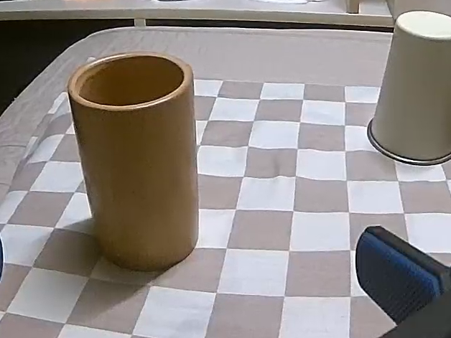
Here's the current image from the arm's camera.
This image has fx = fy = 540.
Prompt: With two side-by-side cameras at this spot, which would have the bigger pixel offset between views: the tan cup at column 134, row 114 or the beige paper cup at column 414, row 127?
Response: The tan cup

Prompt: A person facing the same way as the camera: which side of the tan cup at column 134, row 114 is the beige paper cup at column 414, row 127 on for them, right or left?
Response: Right

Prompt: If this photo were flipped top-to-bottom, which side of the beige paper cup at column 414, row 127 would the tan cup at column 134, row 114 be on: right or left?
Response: Left

